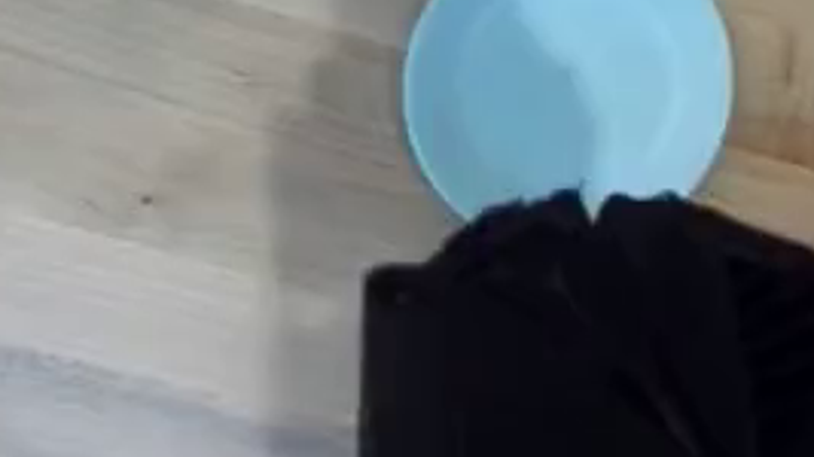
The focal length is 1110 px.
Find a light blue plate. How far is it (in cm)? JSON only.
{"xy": [571, 65], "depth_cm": 38.9}
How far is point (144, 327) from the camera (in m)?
0.400
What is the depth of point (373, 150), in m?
0.394
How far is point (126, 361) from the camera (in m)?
0.401
